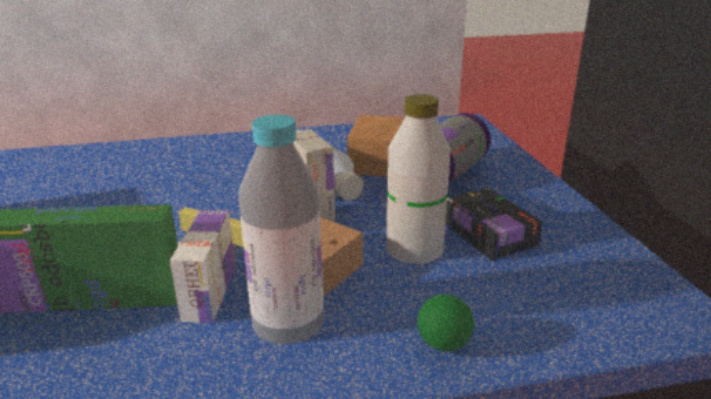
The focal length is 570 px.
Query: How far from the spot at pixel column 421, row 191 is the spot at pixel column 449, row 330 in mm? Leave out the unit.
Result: 141
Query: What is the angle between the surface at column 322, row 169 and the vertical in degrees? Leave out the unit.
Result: 0
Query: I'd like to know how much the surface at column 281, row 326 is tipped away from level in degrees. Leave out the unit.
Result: 89
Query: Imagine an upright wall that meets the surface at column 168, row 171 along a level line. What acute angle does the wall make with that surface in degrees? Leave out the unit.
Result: 90
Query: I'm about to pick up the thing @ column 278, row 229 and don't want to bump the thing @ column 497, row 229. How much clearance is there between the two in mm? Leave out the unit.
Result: 176
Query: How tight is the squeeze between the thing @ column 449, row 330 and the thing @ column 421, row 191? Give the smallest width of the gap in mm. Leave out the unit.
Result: 92
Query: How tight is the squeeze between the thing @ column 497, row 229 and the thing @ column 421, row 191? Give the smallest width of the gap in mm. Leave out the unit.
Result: 25
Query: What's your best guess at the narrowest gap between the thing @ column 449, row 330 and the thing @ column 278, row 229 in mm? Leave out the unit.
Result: 78
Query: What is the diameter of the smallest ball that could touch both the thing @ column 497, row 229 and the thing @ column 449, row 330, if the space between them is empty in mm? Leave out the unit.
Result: 110
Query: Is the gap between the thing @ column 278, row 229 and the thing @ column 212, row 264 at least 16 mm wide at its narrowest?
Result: Yep
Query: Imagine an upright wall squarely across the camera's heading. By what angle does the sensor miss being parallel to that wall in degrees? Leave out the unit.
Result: 27
